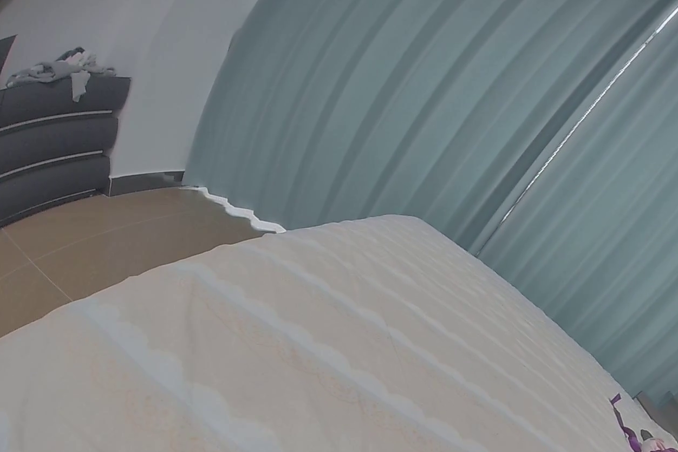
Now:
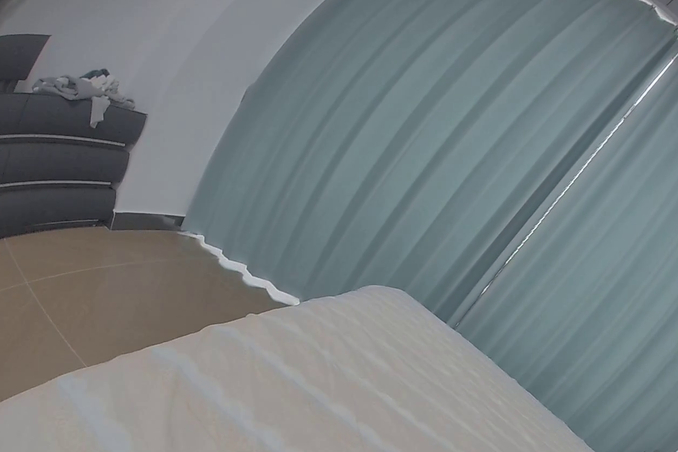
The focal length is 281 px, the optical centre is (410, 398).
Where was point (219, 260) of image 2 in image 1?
[225, 208]
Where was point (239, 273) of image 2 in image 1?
[247, 219]
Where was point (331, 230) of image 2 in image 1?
[339, 164]
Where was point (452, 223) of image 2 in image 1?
[468, 147]
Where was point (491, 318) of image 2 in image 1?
[514, 246]
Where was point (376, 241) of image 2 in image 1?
[387, 171]
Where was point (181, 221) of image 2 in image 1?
[181, 176]
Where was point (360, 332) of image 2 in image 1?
[380, 250]
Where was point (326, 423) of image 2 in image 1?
[355, 324]
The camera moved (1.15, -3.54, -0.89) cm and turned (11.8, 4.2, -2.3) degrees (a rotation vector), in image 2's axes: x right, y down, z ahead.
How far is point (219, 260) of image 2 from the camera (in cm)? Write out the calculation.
In image 1: (225, 208)
Lens distortion: too large to triangulate
Depth by eye ≈ 127.7 cm
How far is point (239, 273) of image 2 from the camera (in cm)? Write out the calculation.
In image 1: (247, 219)
Lens distortion: too large to triangulate
Depth by eye ≈ 131.3 cm
